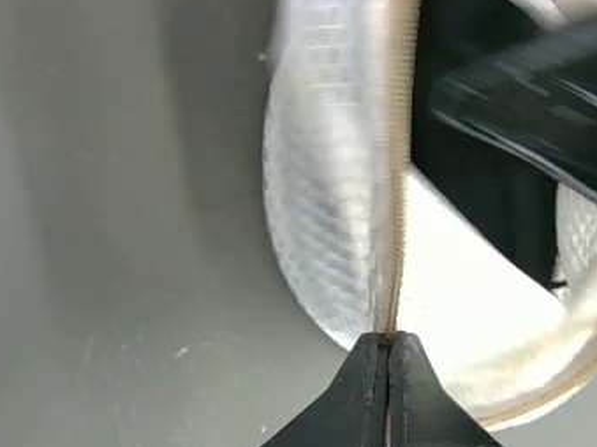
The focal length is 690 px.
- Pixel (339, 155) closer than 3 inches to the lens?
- No.
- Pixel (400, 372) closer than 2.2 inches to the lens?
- No.
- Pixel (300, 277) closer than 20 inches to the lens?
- Yes.
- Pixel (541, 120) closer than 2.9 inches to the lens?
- No.
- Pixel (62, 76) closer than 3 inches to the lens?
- No.
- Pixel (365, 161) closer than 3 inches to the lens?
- No.
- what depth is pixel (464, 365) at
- 7.5 inches.
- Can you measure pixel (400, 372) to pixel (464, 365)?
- 3.3 inches.
